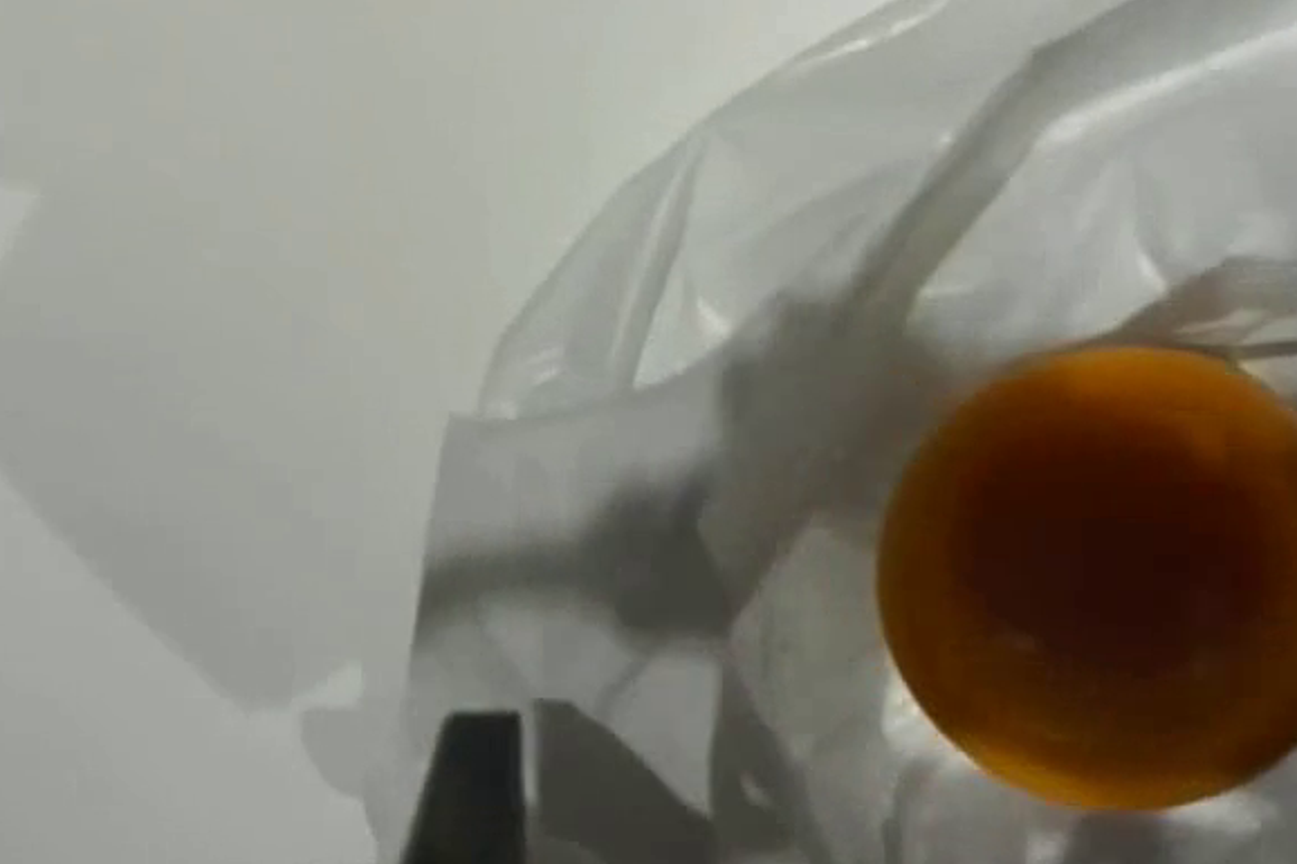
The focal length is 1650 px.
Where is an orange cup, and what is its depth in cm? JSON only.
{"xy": [1125, 584], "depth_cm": 17.2}
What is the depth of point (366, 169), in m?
0.256
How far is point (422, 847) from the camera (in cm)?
12.9
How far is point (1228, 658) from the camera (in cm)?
17.0
